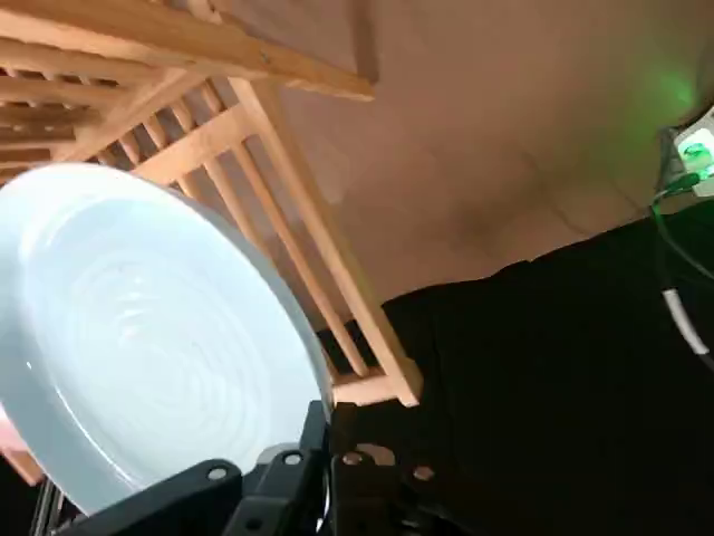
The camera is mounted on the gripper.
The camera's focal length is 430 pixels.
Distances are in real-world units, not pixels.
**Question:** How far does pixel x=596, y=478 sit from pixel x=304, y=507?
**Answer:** Around 54.9 centimetres, point to point.

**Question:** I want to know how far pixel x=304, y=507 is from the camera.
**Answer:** I'd say 9.9 centimetres.

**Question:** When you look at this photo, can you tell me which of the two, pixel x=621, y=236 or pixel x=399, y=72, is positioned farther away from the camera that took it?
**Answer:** Pixel x=621, y=236 is the more distant one.

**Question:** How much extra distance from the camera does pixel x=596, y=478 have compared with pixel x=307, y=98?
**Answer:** Roughly 12.5 centimetres.

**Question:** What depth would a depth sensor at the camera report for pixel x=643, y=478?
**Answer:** The camera is 49.4 centimetres from pixel x=643, y=478.

